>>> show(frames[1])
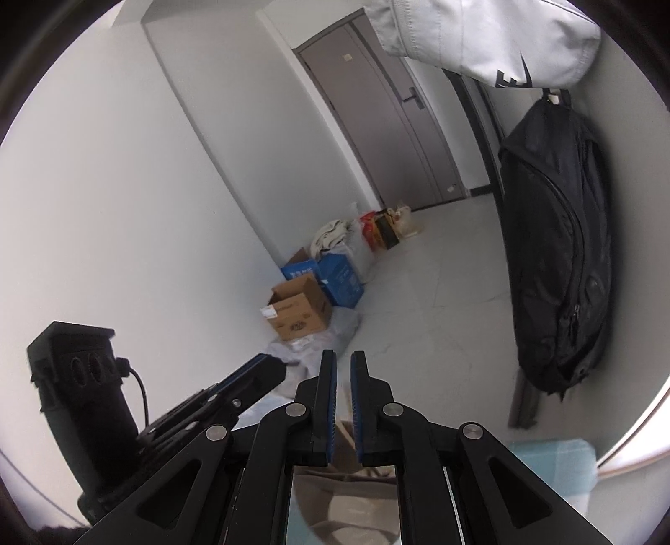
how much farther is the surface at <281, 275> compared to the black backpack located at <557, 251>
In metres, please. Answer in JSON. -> {"answer_m": 1.161}
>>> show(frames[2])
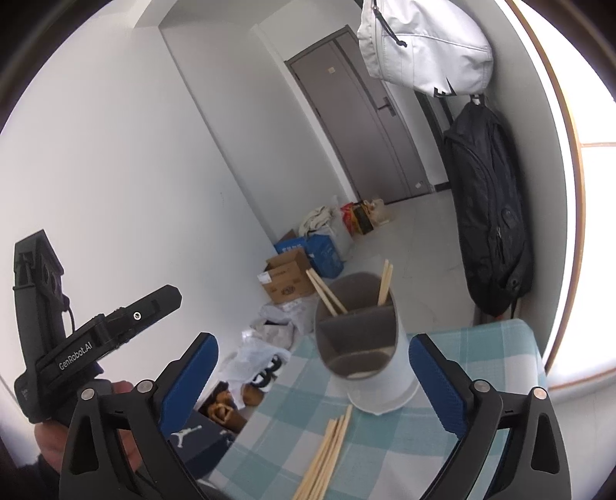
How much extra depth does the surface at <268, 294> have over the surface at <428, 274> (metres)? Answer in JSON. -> {"answer_m": 0.253}
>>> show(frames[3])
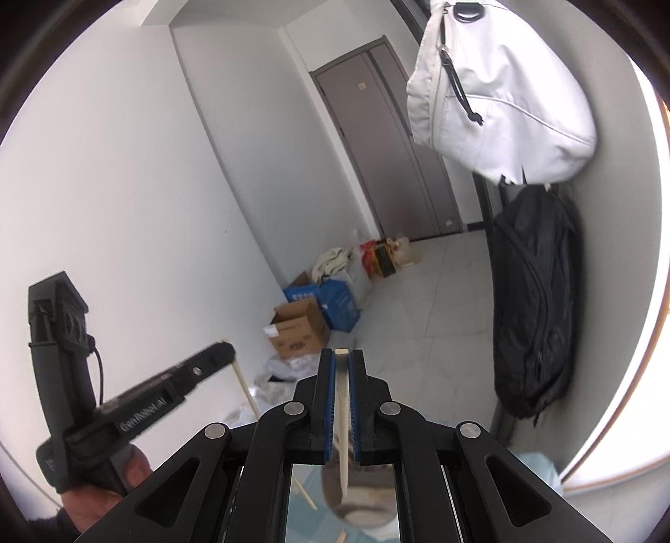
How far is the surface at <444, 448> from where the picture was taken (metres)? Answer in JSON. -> {"answer_m": 0.063}
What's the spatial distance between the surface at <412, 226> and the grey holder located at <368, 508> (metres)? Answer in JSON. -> {"answer_m": 2.413}
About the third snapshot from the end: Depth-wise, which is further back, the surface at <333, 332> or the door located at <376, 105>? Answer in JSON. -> {"answer": "door located at <376, 105>"}
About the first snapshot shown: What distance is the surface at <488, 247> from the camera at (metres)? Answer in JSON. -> {"answer_m": 1.267}
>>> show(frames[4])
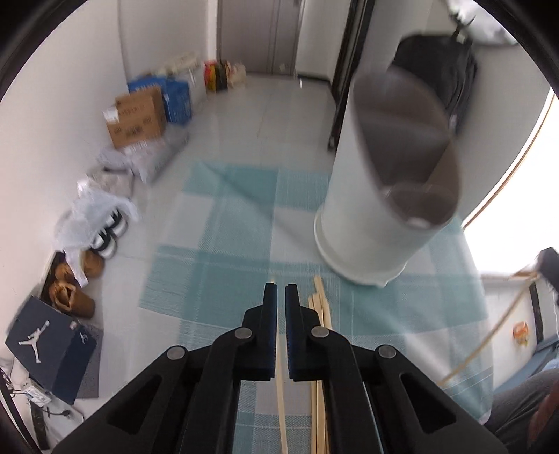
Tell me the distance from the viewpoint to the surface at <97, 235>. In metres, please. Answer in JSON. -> {"answer_m": 0.528}
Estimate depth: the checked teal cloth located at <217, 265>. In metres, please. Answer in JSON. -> {"answer_m": 0.210}
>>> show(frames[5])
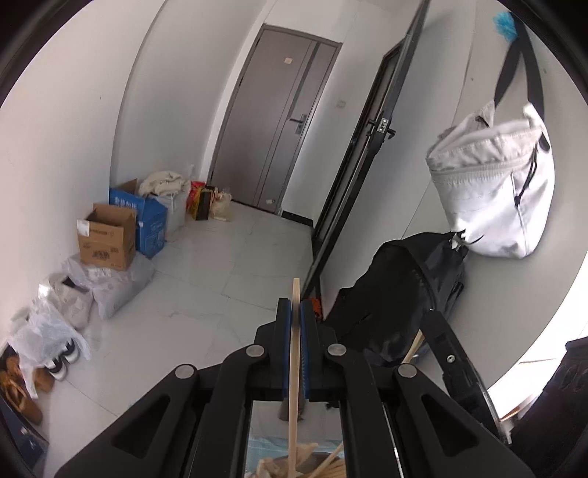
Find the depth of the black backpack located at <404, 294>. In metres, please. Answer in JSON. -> {"answer_m": 0.369}
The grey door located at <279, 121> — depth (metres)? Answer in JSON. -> {"answer_m": 1.924}
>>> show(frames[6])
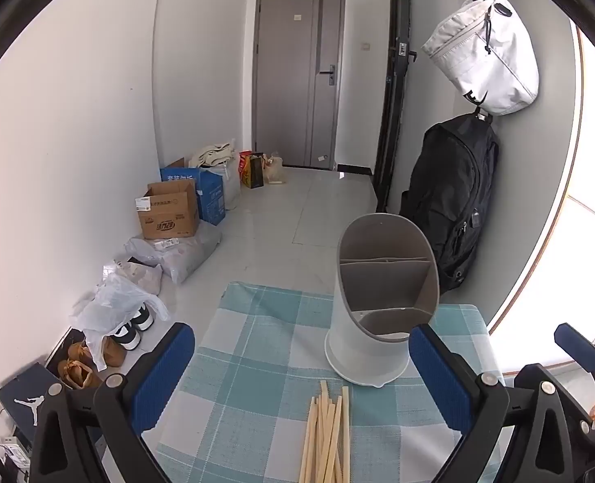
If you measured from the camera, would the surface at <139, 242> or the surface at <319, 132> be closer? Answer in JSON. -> {"answer": "surface at <139, 242>"}
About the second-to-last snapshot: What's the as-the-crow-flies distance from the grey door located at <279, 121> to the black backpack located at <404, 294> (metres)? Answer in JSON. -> {"answer_m": 2.069}
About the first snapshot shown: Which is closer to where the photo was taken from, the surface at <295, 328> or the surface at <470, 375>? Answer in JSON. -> {"answer": "surface at <470, 375>"}
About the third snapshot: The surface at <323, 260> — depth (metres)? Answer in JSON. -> {"answer_m": 1.575}
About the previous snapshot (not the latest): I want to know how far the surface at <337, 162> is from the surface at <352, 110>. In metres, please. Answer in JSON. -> {"answer_m": 0.560}
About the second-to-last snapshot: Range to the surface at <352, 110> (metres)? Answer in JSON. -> {"answer_m": 1.807}
